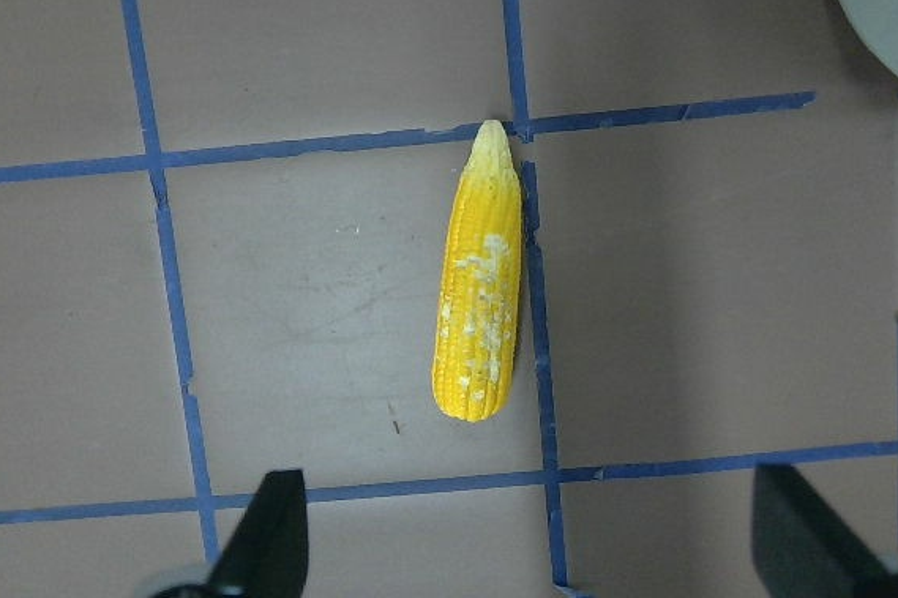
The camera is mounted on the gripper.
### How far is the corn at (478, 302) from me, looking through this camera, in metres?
0.442 metres

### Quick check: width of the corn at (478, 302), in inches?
1.9 inches

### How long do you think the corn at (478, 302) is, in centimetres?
18.6 centimetres

